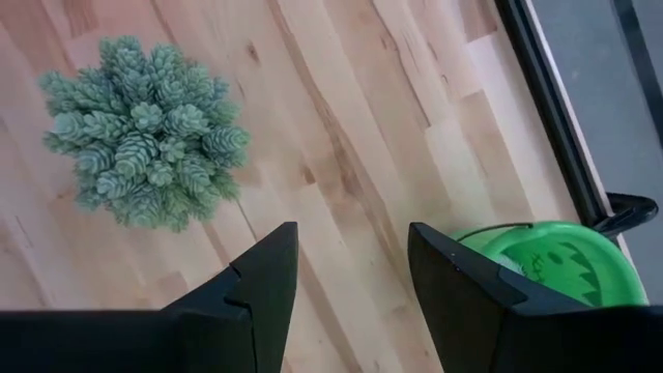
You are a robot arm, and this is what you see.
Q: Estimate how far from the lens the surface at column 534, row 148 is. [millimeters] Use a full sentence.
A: Along the camera's viewing axis, the surface at column 534, row 148 is 395 mm out.
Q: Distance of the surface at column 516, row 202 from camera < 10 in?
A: No.
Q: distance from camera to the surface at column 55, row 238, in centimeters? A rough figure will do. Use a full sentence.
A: The distance between the lens and the surface at column 55, row 238 is 35 cm.
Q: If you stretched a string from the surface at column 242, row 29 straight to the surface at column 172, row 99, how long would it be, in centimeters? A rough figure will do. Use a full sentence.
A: The actual distance between the surface at column 242, row 29 and the surface at column 172, row 99 is close to 16 cm.
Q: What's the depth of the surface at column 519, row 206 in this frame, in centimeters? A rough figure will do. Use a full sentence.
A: Seen from the camera, the surface at column 519, row 206 lies at a depth of 40 cm.
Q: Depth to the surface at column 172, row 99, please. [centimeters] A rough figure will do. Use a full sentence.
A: From where the picture was taken, the surface at column 172, row 99 is about 24 cm away.
